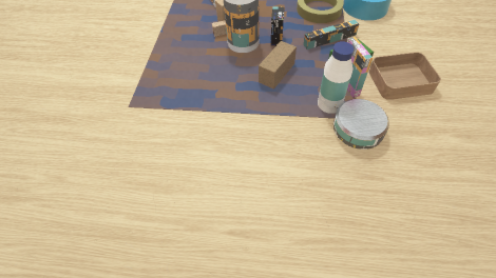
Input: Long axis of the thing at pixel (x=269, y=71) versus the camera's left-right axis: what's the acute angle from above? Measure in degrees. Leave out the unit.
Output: 57
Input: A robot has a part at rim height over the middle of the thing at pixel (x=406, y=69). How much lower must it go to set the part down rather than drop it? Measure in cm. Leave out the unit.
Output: 2.9
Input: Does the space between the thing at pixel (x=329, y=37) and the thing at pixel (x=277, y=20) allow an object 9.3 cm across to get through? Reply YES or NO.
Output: NO
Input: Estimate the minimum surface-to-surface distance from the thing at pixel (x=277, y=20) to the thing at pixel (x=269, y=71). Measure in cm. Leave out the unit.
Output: 3.6
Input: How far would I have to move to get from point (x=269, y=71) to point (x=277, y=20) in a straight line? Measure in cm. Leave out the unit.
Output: 12.3
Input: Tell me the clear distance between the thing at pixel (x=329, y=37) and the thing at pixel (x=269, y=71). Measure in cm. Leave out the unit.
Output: 5.1
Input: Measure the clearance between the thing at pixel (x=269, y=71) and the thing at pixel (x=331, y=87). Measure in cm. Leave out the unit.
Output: 8.2
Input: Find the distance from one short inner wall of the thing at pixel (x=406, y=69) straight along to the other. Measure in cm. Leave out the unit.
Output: 9.9
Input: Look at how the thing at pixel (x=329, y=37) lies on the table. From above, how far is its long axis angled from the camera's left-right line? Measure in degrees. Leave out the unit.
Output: 21
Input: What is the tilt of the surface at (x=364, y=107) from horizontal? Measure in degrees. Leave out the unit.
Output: 0
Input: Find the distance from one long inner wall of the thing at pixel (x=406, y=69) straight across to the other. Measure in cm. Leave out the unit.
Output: 8.0
